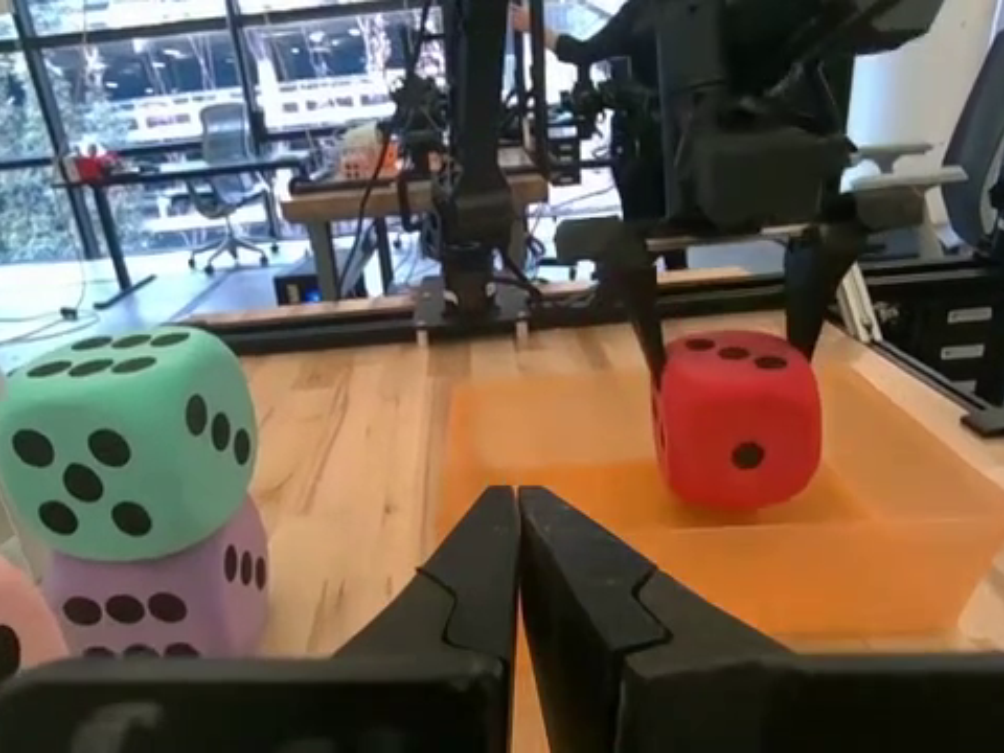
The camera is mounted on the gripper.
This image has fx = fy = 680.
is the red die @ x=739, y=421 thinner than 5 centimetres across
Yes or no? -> No.
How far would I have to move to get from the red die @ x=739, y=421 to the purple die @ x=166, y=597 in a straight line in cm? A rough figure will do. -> 29 centimetres.
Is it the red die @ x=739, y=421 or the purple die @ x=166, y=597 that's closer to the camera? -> The purple die.
